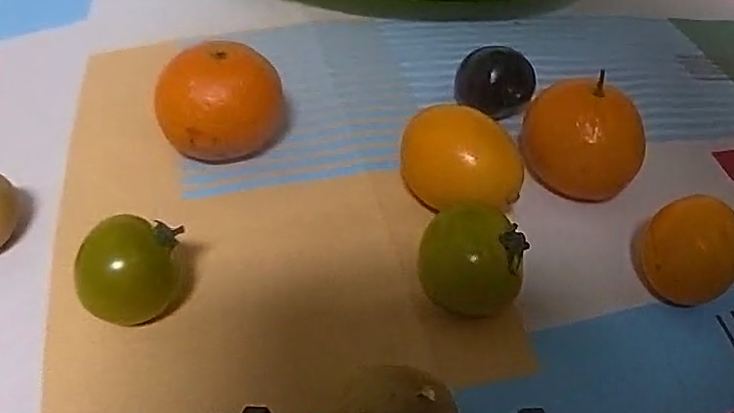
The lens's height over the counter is thirteen centimetres.
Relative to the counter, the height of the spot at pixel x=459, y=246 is two centimetres.
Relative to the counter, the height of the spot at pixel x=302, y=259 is zero centimetres.
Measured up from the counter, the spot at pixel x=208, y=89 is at three centimetres.
